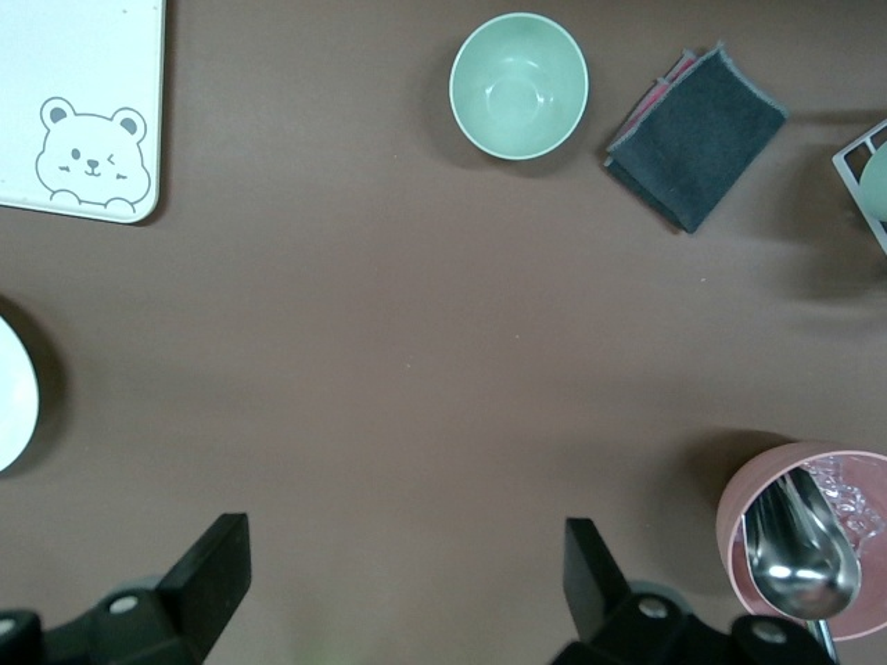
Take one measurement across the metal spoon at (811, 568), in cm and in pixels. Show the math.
True span ≈ 9.7 cm
Edge pixels: (764, 596), (850, 545)
Span in pixels = √((850 − 764)² + (596 − 545)²) = 100 px
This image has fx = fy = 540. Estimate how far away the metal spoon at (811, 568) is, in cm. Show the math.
Depth = focal length × true span / span in pixels = 540 × 9.7 / 100 = 52.4 cm
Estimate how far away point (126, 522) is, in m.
0.61
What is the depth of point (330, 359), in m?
0.57
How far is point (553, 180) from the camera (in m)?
0.53
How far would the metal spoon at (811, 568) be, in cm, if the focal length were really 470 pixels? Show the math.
Depth = focal length × true span / span in pixels = 470 × 9.7 / 100 = 45.6 cm
